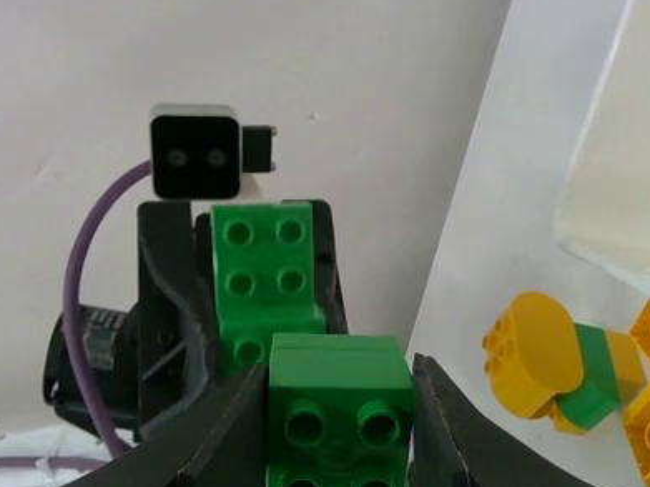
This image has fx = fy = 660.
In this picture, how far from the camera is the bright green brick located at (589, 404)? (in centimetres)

It's roughly 33.8 centimetres from the lens.

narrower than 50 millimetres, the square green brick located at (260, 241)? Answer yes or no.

Yes

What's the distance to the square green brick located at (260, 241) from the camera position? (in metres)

About 0.203 metres from the camera.

